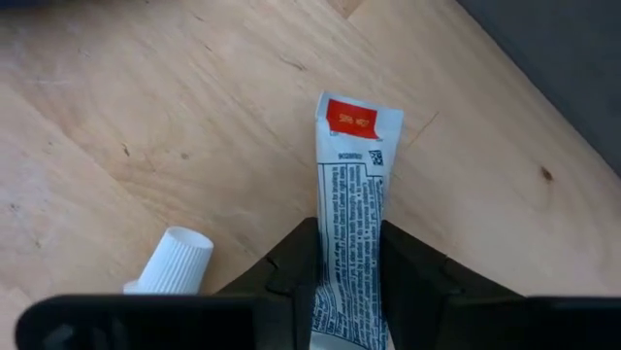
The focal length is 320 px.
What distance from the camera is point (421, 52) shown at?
0.096 m

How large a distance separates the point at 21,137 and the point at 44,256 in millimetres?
33

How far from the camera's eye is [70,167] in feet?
0.283

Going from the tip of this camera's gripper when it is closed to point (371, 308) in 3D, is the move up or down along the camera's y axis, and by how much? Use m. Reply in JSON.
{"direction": "down", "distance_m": 0.018}

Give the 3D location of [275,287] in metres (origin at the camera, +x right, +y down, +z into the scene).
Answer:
(-0.007, 0.021, 0.061)

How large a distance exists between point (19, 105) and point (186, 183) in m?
0.048

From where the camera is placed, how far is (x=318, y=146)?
91mm

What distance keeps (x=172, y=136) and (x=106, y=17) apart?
0.121ft

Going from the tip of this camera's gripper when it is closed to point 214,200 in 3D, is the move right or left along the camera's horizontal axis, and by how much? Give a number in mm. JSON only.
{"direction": "left", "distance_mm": 39}

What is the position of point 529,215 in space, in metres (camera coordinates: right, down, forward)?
(0.072, 0.013, 0.103)

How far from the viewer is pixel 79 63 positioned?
85mm

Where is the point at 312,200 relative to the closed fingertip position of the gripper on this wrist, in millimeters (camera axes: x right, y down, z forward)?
(-10, -11, -15)

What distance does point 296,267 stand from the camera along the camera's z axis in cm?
6.9

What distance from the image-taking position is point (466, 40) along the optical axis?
0.098m

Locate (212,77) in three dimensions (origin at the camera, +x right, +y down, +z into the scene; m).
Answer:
(-0.028, -0.028, 0.090)

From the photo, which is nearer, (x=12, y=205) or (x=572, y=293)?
(x=12, y=205)

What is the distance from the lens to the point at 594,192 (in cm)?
10.5

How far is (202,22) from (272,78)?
0.025m

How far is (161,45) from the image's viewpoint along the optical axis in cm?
8.8

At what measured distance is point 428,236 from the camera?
0.099m

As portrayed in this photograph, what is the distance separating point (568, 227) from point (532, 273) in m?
0.020

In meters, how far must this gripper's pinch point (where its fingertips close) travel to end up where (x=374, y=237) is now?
0.022
